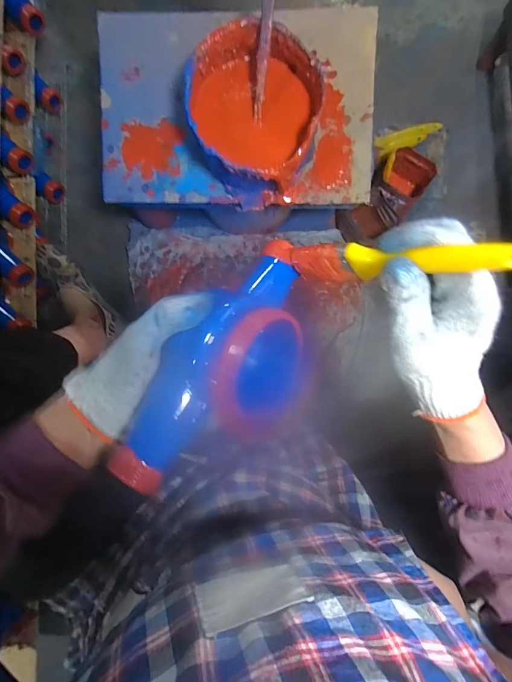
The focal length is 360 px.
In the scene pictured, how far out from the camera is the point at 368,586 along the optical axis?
0.684 feet

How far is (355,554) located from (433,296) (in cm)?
18.2

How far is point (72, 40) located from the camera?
2.593 ft

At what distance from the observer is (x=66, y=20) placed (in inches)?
31.27

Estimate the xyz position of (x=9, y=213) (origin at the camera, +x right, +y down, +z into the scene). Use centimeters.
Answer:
(-40.9, -21.2, 60.2)

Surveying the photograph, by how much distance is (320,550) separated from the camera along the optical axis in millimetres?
244

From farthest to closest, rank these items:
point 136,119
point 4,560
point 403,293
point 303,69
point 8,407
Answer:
point 136,119 → point 303,69 → point 8,407 → point 4,560 → point 403,293

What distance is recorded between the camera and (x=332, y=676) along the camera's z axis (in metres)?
0.15

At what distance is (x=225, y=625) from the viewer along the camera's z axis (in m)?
0.18

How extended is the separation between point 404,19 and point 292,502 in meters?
0.97

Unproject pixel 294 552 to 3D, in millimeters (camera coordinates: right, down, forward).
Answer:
(25, 141, 240)

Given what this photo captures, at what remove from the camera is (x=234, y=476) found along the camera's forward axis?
0.37 meters

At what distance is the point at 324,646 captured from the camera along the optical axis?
0.16m

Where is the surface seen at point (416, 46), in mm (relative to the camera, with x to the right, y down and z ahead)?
(334, -614, 755)

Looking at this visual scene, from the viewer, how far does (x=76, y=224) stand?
0.75 m

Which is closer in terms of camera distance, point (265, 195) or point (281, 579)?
point (281, 579)

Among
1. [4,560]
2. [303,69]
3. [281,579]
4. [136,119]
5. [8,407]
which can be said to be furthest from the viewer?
[136,119]

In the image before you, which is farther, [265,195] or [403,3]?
[403,3]

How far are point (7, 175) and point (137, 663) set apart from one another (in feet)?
2.49

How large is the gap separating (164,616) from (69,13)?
111.6 centimetres

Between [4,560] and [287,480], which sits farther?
[287,480]

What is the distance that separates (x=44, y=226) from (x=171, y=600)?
2.543ft

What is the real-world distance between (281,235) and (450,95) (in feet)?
1.53
